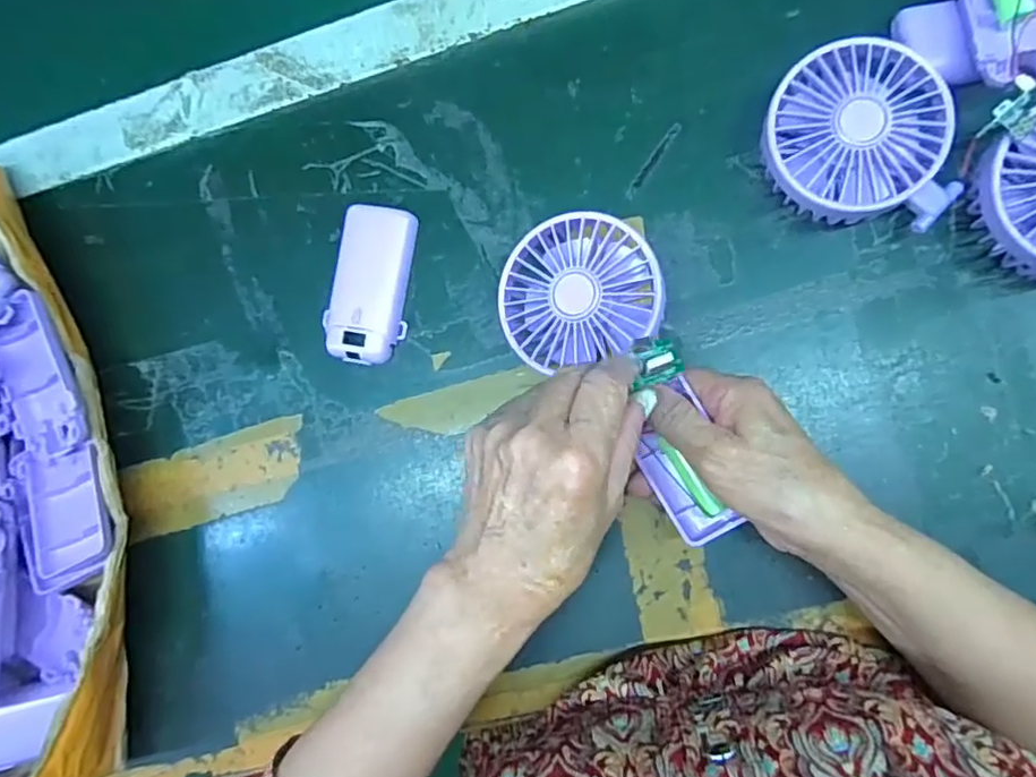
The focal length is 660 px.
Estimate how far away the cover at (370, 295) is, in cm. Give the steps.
Edge pixels: (383, 206), (360, 365)
True span: about 9.7 cm
Span in pixels = sqrt((383 - 360)^2 + (365 - 206)^2) = 161 px
Distance from the camera = focal length * true span / span in pixels = 660 * 9.7 / 161 = 39.8 cm
